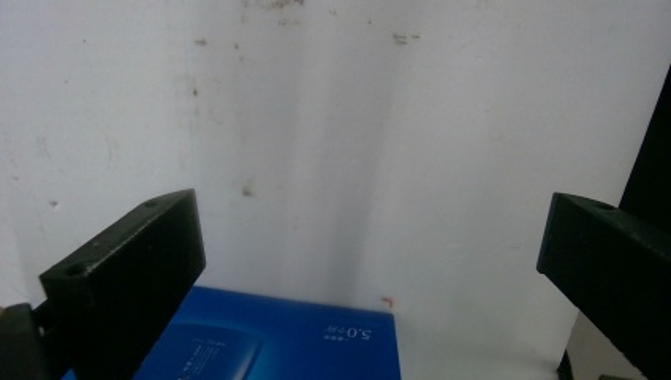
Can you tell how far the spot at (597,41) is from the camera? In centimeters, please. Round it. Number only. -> 20
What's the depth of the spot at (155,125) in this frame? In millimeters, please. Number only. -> 239
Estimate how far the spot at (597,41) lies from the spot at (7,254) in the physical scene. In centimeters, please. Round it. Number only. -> 46
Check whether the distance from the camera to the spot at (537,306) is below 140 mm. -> No
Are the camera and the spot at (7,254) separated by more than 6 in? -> Yes
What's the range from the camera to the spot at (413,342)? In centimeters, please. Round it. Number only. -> 28
